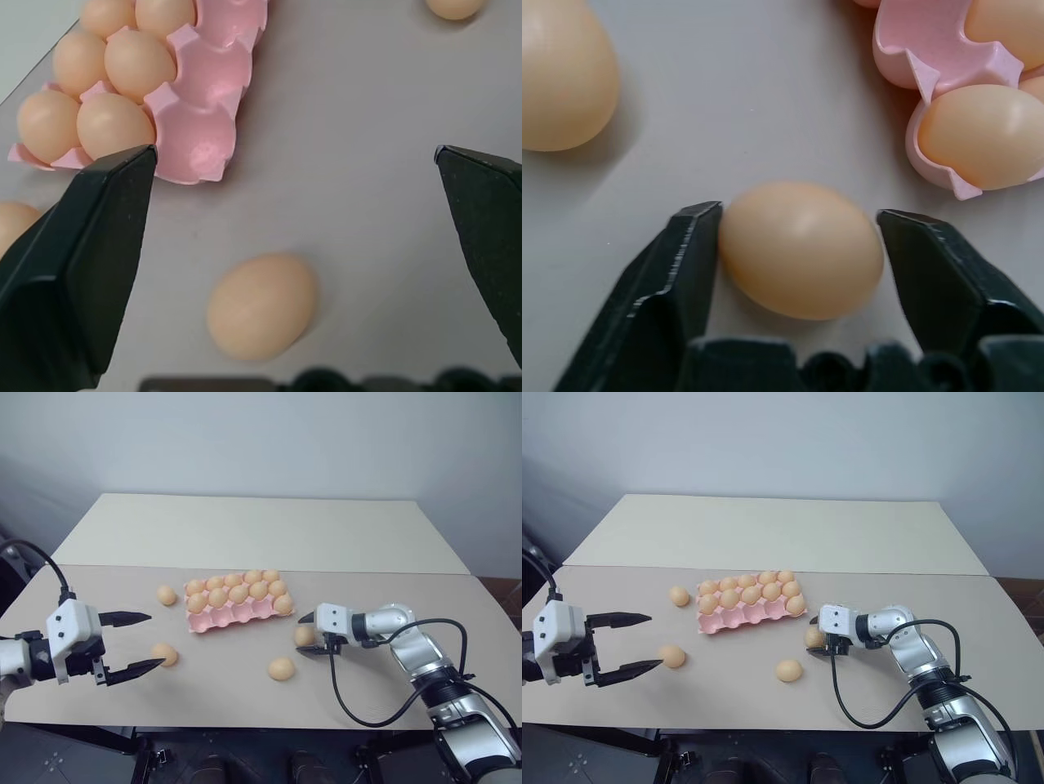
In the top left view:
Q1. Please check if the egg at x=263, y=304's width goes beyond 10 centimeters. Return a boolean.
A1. false

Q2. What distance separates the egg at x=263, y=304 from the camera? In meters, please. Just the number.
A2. 0.161

